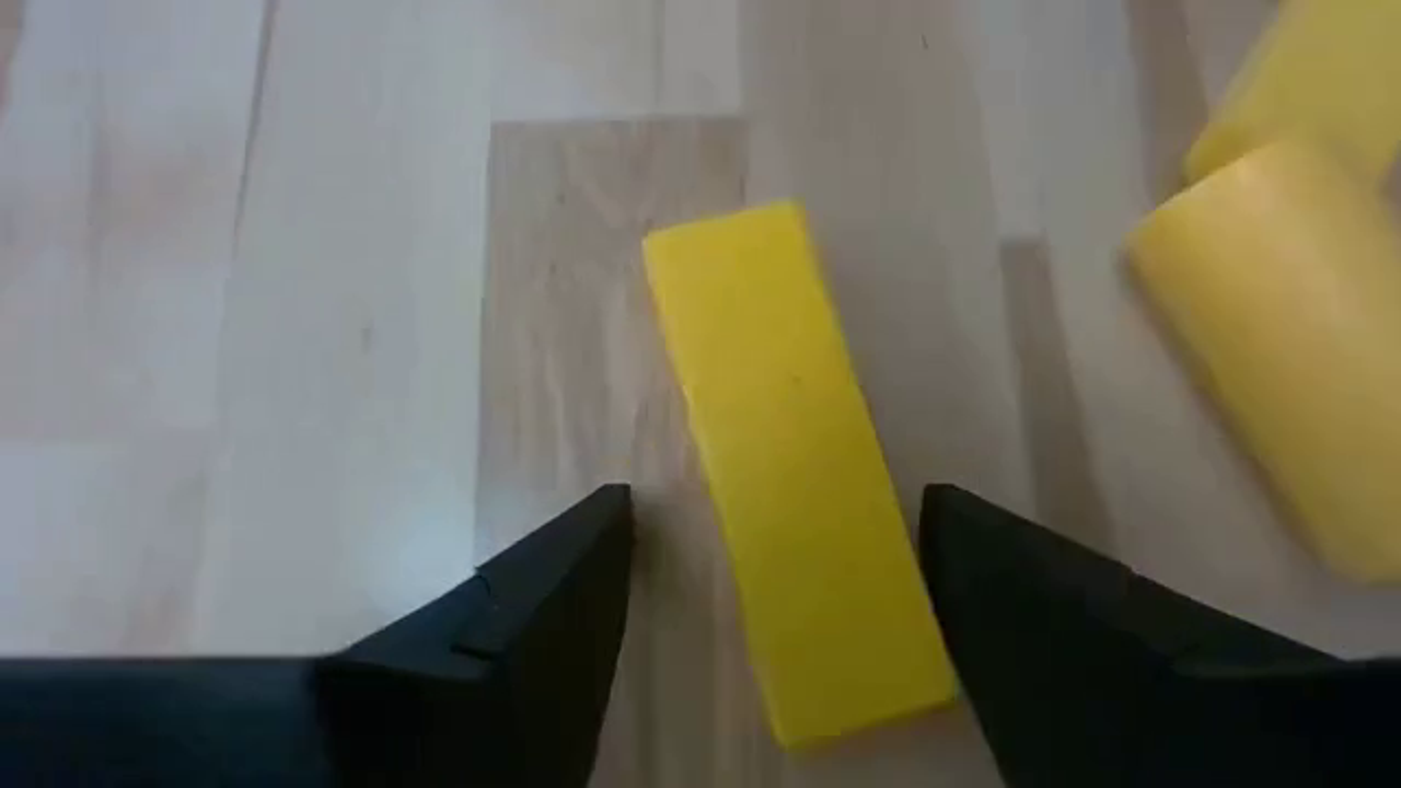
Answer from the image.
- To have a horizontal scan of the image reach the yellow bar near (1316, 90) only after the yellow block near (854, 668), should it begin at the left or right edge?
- Left
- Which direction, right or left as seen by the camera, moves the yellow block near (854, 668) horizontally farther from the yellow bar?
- Left
